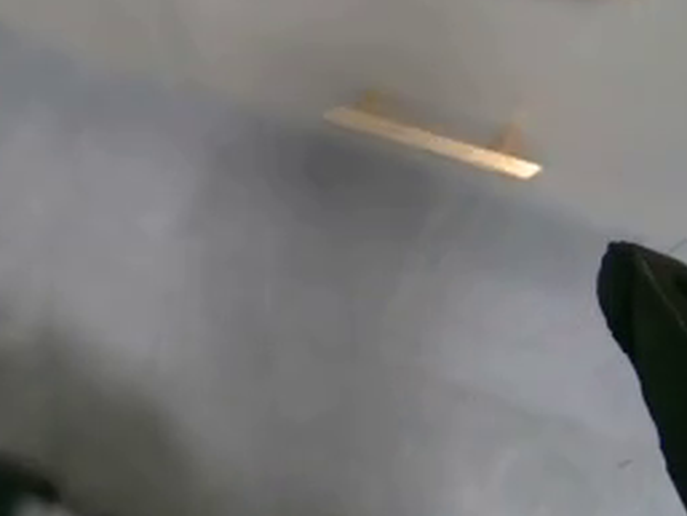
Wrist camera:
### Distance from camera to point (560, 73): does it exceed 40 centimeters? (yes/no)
yes

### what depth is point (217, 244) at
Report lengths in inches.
31.5 inches

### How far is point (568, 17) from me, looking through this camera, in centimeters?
47.7 centimeters

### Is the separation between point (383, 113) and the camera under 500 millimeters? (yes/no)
no

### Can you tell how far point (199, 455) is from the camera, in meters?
0.754 meters

